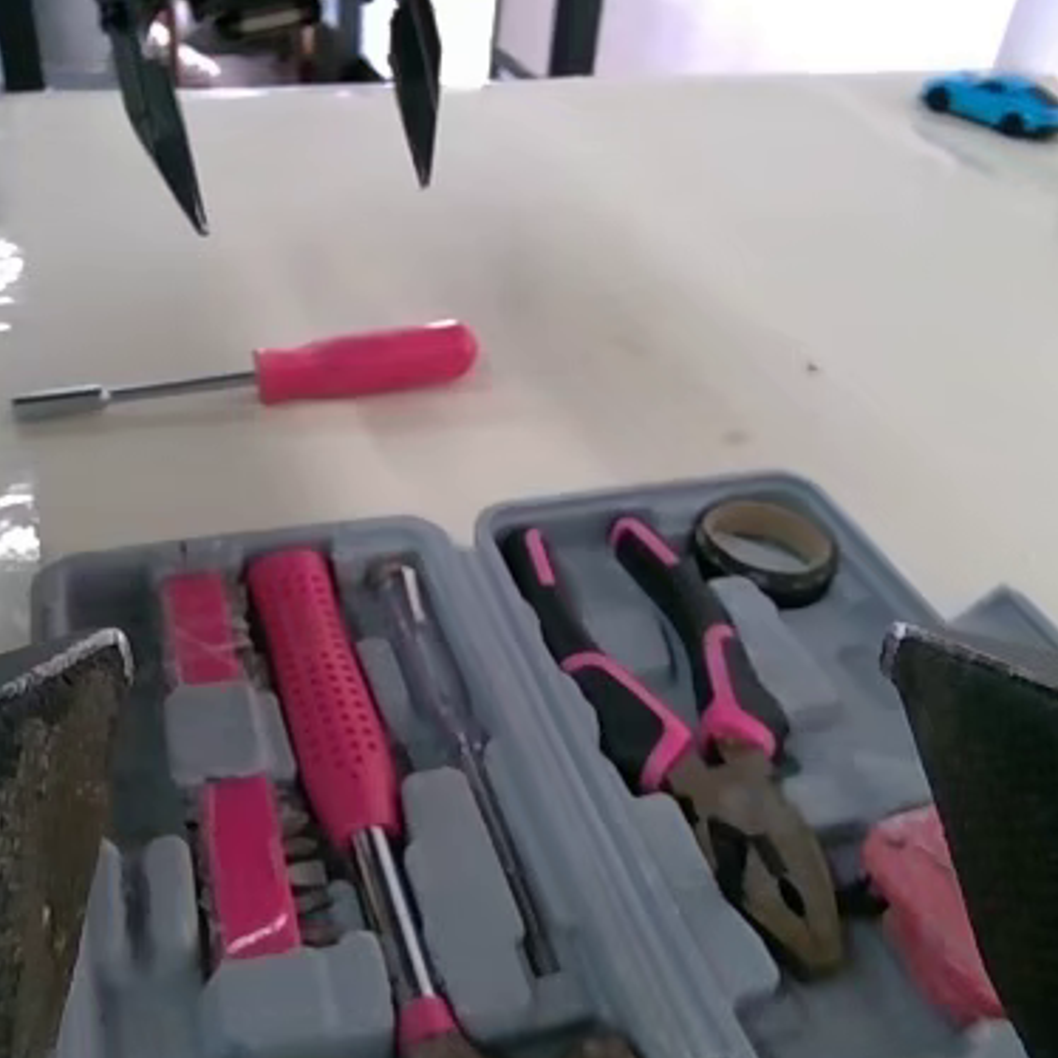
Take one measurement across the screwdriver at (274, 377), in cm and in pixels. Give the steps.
Real span ≈ 17.4 cm
Edge pixels: (15, 414), (478, 348)
Span in the image = √((478 - 15)² + (414 - 348)²) = 468 px
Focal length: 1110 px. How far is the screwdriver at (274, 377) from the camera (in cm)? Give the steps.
Depth = focal length × real span / span in the image = 1110 × 17.4 / 468 = 41.3 cm
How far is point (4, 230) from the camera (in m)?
0.526
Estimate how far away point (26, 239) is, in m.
0.521
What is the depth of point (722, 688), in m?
0.282
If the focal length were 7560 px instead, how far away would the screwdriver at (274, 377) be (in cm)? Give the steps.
Depth = focal length × real span / span in the image = 7560 × 17.4 / 468 = 281.1 cm
